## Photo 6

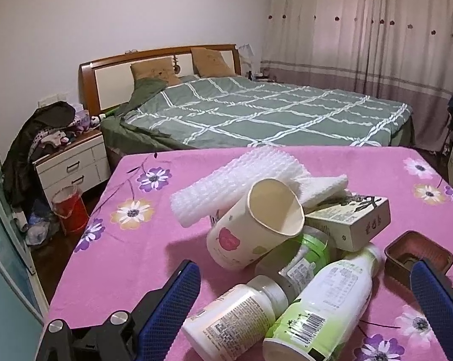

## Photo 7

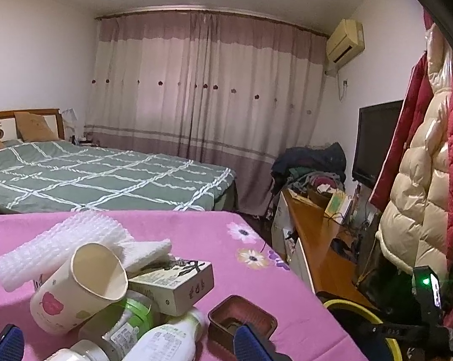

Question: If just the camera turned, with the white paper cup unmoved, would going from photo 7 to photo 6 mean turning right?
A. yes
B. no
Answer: B

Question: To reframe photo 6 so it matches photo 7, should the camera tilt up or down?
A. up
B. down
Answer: A

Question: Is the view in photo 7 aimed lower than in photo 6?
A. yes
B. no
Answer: B

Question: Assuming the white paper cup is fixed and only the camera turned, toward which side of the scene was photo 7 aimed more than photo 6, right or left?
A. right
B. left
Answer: A

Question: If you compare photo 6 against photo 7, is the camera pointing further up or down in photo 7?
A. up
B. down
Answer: A

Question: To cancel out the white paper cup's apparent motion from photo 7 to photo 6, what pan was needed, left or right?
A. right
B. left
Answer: A

